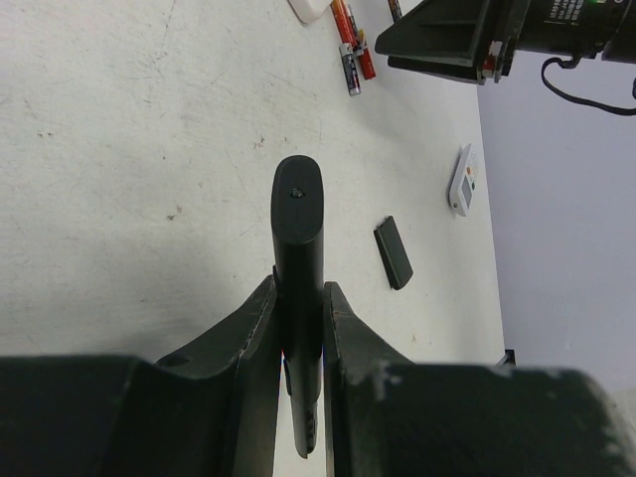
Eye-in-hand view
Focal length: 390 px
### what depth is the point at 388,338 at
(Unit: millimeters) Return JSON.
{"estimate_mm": 354}

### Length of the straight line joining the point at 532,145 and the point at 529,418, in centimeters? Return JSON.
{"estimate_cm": 82.5}

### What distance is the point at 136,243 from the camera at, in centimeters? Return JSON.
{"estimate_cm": 17.1}

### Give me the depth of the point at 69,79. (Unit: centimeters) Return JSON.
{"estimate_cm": 15.5}

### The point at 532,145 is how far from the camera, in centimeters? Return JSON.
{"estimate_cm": 73.0}

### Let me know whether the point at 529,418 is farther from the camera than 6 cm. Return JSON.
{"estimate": false}

